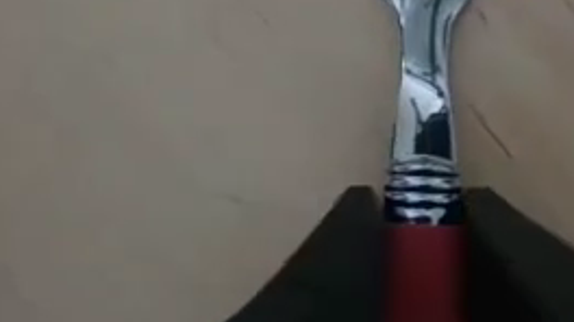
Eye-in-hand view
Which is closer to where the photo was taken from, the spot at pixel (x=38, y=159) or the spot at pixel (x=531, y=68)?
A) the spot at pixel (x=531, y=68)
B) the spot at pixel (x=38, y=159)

A

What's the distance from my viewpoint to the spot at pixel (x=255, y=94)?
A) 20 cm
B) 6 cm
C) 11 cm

C

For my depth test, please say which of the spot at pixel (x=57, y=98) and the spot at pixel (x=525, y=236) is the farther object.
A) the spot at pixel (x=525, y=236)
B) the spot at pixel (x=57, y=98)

B

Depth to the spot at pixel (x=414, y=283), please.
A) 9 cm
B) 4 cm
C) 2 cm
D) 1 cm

A

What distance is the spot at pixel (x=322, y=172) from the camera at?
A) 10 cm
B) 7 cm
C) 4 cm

A

